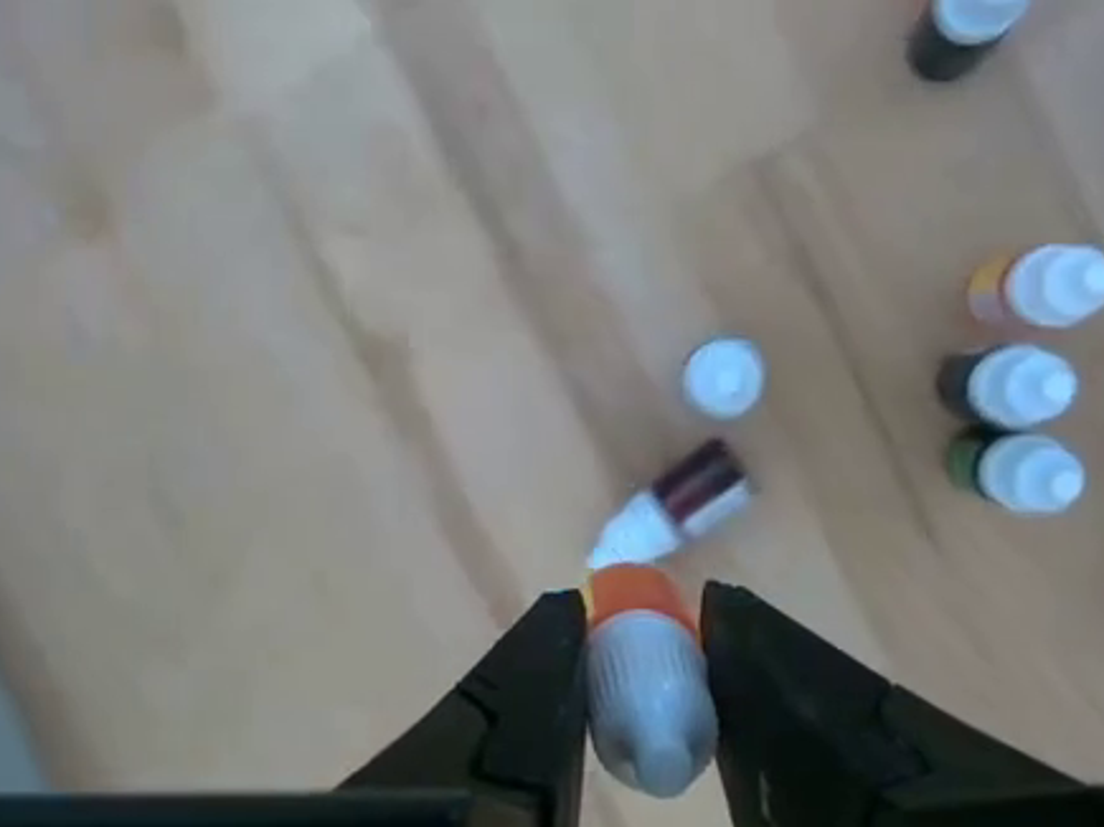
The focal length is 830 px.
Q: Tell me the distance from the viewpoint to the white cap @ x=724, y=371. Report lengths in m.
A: 0.182 metres
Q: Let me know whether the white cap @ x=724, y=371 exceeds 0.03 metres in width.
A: no
